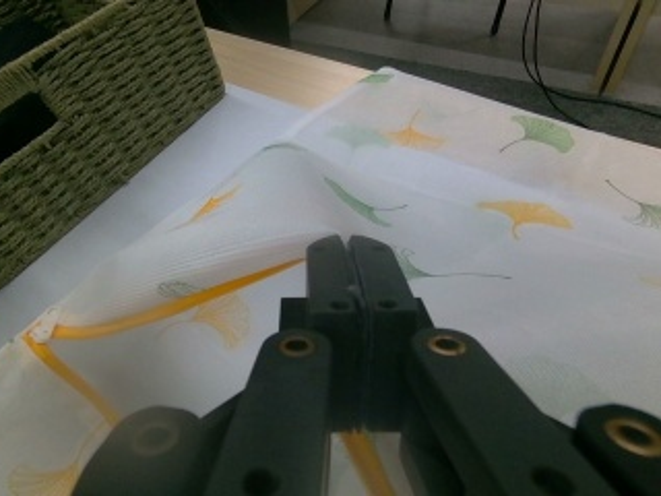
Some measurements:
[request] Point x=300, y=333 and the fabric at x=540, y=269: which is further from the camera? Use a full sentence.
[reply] Out of point x=300, y=333 and the fabric at x=540, y=269, the one further from the camera is the fabric at x=540, y=269.
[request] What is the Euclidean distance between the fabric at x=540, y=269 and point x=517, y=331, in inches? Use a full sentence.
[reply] The distance of the fabric at x=540, y=269 from point x=517, y=331 is about 1.9 inches.
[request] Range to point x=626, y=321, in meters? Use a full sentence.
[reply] The camera is separated from point x=626, y=321 by 0.261 meters.
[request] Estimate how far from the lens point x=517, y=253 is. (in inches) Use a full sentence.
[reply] The z-distance from the camera to point x=517, y=253 is 11.7 inches.
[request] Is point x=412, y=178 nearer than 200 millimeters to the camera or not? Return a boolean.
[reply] false
